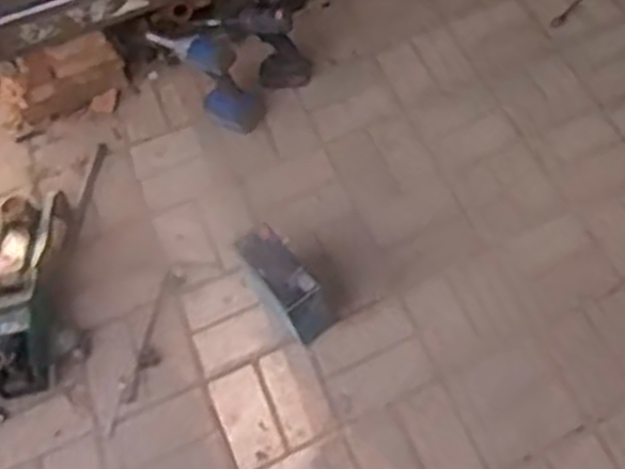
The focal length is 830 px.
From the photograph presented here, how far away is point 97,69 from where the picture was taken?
1896 millimetres

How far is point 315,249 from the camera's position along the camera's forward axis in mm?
1675

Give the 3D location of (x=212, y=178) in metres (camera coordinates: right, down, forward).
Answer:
(-0.203, -0.122, 1.810)

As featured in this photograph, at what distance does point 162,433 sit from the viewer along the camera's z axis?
1.57 meters

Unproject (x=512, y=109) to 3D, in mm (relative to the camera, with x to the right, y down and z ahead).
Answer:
(442, -277, 1772)

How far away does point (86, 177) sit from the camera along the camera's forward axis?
6.039 feet

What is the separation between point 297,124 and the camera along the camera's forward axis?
1.84m

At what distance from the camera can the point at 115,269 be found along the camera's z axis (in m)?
1.73

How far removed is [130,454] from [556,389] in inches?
29.60

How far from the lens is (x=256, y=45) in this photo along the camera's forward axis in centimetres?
183.2

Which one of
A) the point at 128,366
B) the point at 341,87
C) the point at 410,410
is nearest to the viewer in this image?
the point at 410,410

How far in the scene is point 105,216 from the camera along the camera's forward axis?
1813mm

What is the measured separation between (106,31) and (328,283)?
2.362 feet

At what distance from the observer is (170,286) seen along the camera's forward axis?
1694 mm

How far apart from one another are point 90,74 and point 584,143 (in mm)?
1086

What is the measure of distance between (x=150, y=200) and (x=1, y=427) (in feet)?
1.65

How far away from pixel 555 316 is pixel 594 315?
7.4cm

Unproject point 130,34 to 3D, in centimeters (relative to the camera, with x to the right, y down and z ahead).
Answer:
(-38.3, -43.7, 186.0)

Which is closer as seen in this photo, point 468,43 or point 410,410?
point 410,410

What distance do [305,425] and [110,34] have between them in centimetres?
92.1

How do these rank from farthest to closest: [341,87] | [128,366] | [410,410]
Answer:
[341,87] → [128,366] → [410,410]

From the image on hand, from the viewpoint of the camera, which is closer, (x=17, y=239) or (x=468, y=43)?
(x=17, y=239)

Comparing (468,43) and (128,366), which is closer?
(128,366)
